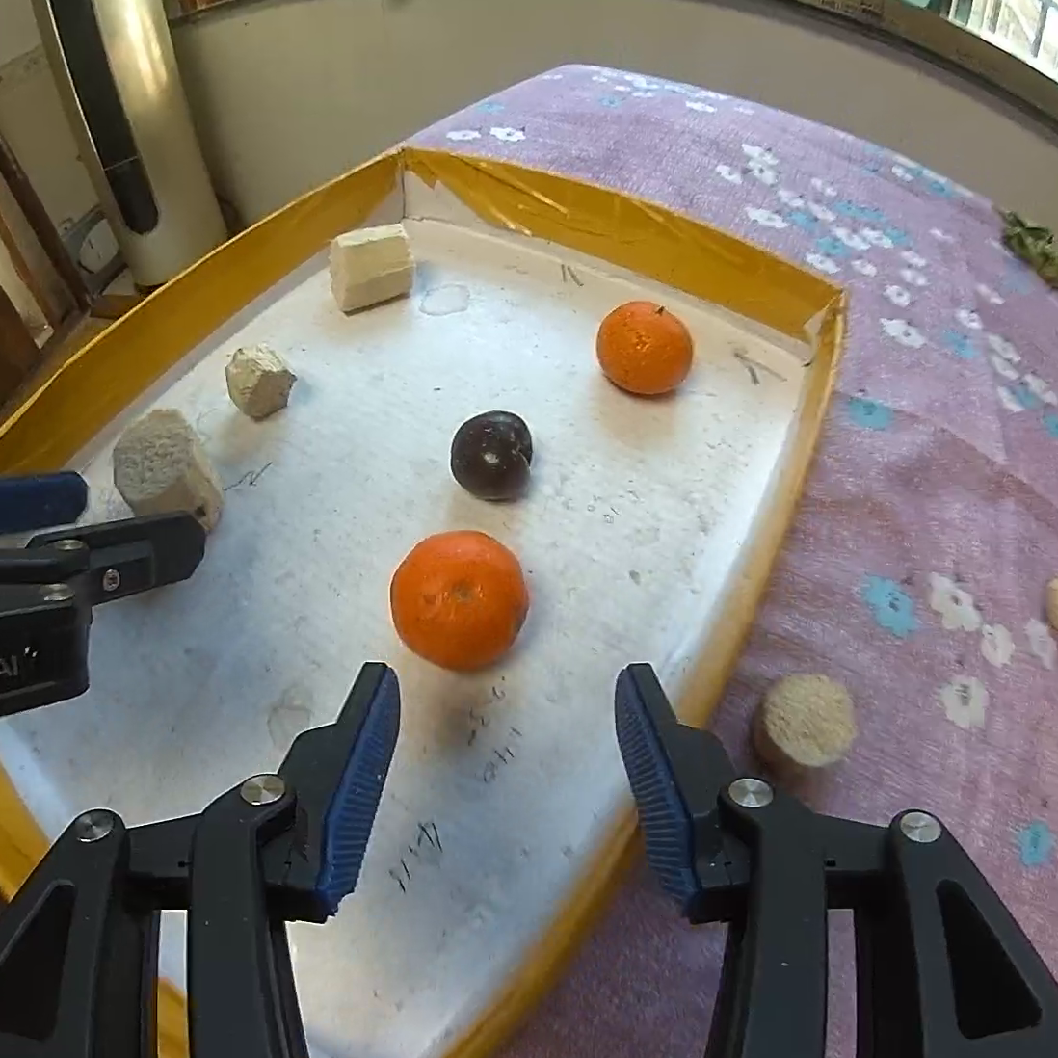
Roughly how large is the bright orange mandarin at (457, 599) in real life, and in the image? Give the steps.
Real size ≈ 3.5 cm
Endpoints: (428, 659), (489, 536)
Apparent size = √((489 − 428)² + (659 − 536)²) = 137 px
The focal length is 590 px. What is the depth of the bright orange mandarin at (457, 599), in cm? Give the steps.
Depth = focal length × real size / apparent size = 590 × 3.5 / 137 = 15.1 cm
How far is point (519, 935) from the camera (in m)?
0.120
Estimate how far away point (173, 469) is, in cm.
16.1
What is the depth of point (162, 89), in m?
1.092
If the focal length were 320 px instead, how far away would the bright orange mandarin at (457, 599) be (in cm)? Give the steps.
Depth = focal length × real size / apparent size = 320 × 3.5 / 137 = 8.2 cm
